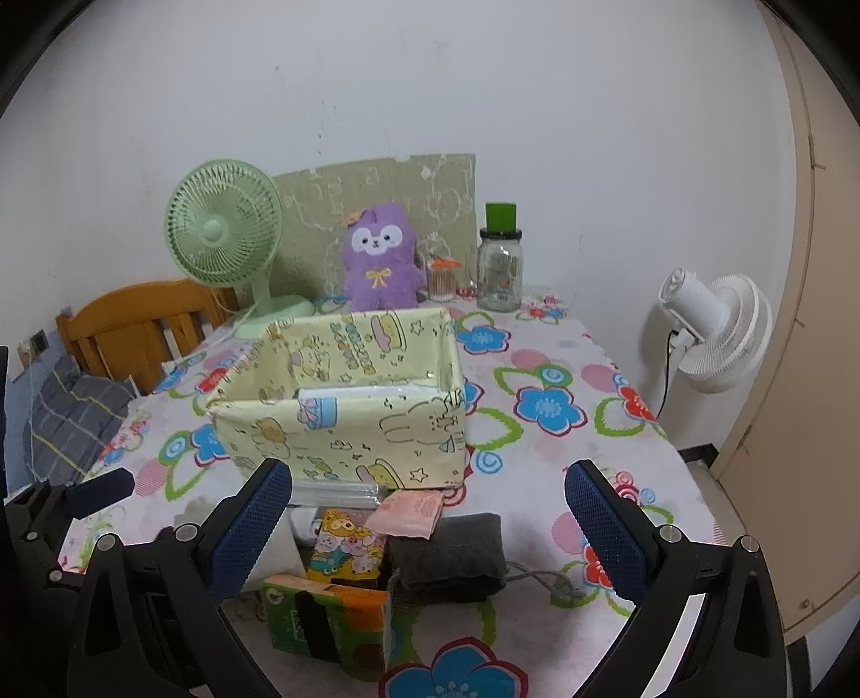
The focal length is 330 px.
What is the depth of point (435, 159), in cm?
54.2
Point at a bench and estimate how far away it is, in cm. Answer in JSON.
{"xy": [565, 377], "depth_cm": 38.2}
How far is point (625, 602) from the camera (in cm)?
15.2
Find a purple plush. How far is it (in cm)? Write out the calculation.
Location: (378, 257)
Edge pixels: (342, 259), (415, 254)
Apparent size = sqrt((415 - 342)**2 + (259 - 254)**2) = 73 px
Real size ~ 13.0 cm
Distance = focal length * real size / apparent size = 330 * 13.0 / 73 = 58.8 cm
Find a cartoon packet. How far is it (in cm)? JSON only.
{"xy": [350, 547], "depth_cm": 19.3}
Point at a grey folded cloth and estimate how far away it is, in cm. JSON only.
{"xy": [445, 559], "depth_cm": 16.9}
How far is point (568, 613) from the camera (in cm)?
15.7
